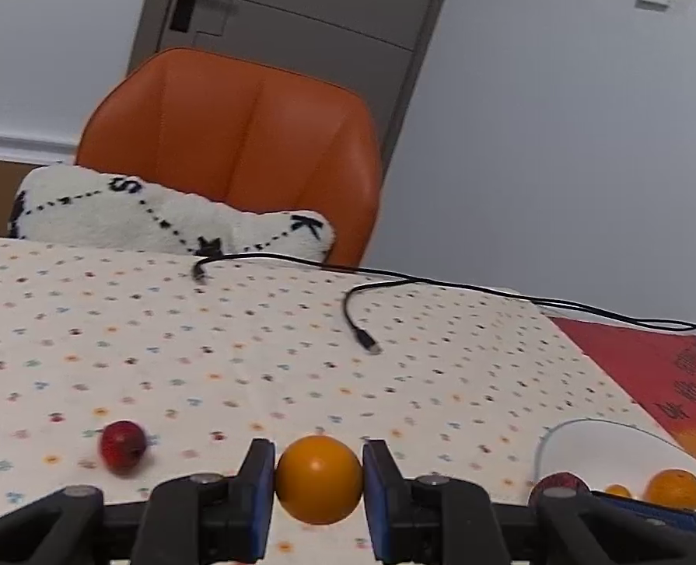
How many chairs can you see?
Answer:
One chair
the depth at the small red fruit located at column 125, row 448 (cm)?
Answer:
24.6 centimetres or so.
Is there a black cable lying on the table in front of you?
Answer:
Yes, a black cable is lying across the table.
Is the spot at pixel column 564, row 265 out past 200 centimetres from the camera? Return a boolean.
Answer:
false
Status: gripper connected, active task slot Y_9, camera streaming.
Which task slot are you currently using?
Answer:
Task slot Y_9
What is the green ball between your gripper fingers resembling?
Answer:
The ball between my fingers is orange, not green, and it looks like a small orange fruit.
